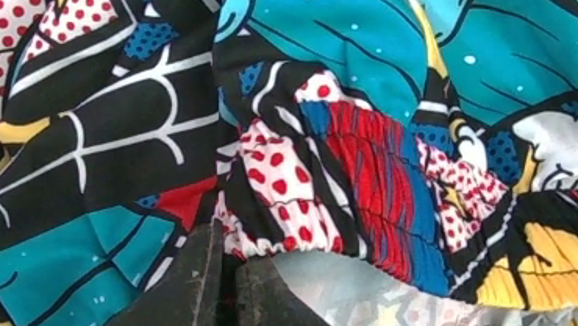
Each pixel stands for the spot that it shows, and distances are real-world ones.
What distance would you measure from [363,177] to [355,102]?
22mm

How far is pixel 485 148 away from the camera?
0.201 metres

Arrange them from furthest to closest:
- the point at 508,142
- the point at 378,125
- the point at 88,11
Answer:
the point at 508,142 → the point at 88,11 → the point at 378,125

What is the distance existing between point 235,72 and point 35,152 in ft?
0.199

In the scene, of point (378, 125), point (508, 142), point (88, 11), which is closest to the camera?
point (378, 125)

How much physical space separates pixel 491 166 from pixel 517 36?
3.8 cm

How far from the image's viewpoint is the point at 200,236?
137mm

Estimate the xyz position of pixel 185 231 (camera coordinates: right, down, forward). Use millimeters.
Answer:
(-26, 17, 169)

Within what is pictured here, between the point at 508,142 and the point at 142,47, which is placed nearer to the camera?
the point at 142,47

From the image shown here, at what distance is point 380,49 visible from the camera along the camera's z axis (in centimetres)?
17.3

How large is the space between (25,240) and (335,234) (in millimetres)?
87

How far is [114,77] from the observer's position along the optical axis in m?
0.177

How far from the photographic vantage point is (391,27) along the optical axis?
0.576ft

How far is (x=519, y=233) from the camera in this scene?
18.2 centimetres

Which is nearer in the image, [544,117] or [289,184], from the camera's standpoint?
[289,184]

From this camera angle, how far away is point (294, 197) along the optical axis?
0.137 metres

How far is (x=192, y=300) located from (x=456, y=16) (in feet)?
0.434

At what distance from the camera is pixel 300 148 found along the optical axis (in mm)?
144

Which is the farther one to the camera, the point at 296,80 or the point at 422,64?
the point at 422,64

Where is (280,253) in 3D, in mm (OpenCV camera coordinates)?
(-2, 18, 134)

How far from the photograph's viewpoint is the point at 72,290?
0.175 meters

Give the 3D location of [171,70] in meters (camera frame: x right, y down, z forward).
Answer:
(-0.031, -0.024, 0.174)

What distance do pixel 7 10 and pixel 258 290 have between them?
14.1 centimetres
